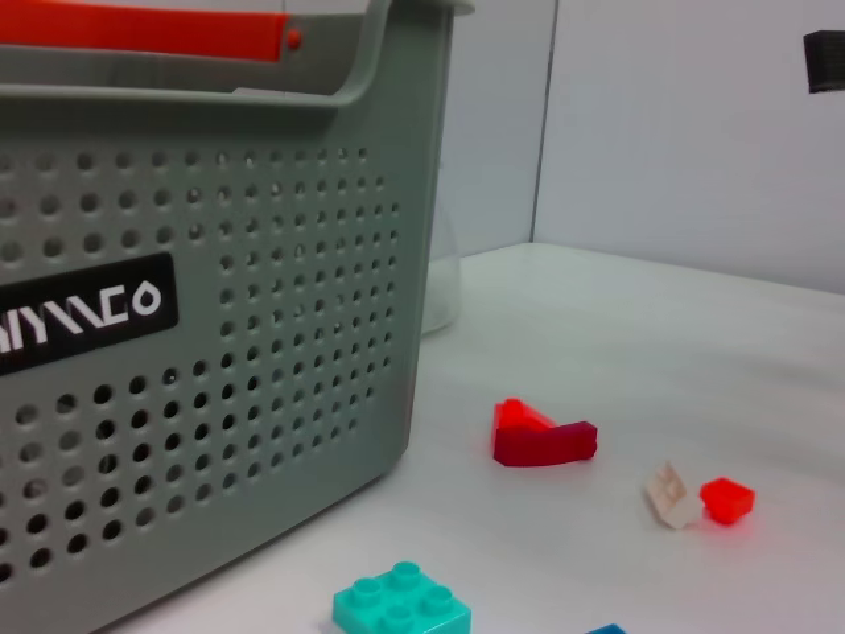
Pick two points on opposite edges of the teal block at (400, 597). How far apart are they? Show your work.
Real size ~ 3.8 cm
Edge pixels: (334, 597), (456, 597)
Size in the image = 456 - 334 = 122 px
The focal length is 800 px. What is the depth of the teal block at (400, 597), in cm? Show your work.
Depth = focal length * real size / size in the image = 800 * 3.8 / 122 = 24.9 cm
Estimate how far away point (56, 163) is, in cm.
19.3
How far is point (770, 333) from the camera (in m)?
0.609
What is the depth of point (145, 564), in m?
0.241
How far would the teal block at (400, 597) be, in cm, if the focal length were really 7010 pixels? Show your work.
Depth = focal length * real size / size in the image = 7010 * 3.8 / 122 = 218.3 cm
